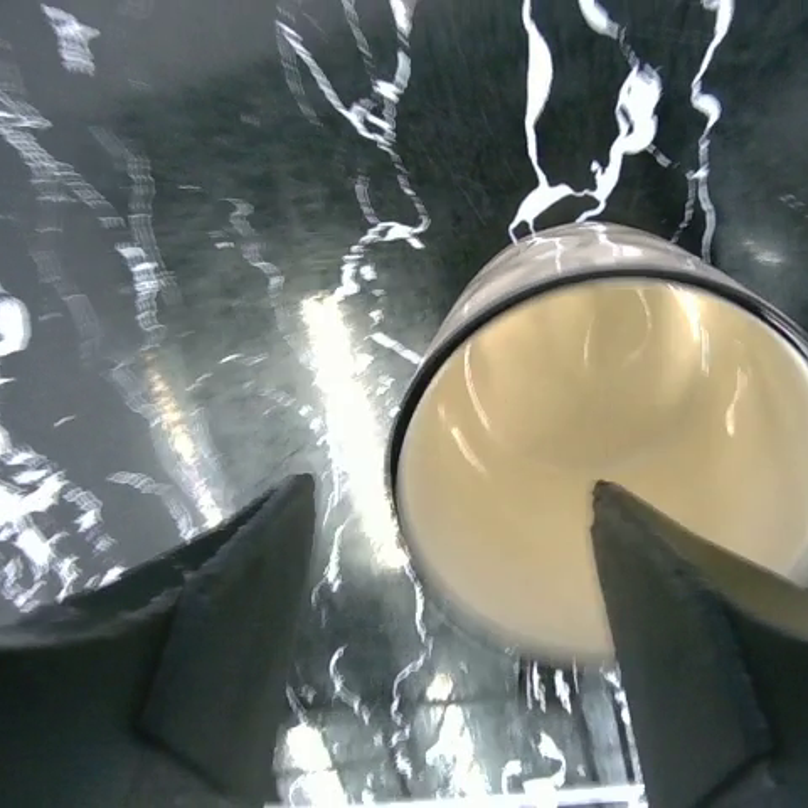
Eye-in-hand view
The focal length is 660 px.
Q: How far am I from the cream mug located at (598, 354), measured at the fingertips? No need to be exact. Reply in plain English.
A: It measures 0.08 m.
